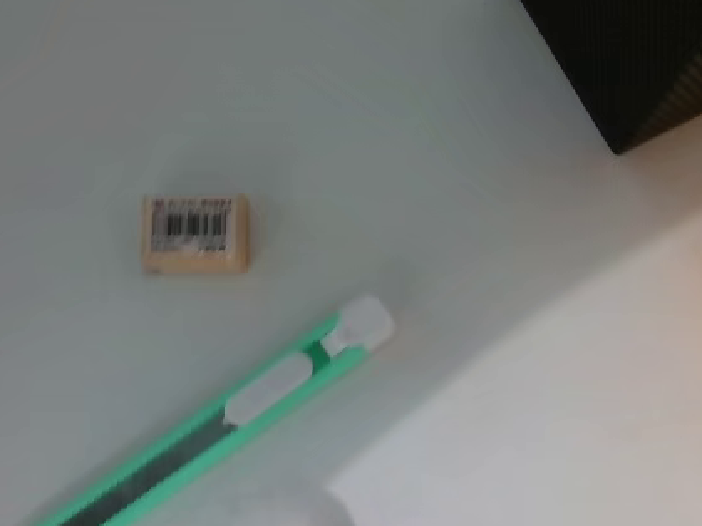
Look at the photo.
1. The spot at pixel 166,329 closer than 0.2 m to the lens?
no
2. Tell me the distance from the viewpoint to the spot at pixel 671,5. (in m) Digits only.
0.250
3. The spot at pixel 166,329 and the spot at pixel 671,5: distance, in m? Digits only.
0.164
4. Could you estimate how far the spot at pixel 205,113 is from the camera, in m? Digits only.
0.320
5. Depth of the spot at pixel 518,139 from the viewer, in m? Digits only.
0.318
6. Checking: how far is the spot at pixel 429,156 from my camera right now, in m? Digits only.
0.317
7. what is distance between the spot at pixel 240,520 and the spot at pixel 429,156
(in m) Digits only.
0.123
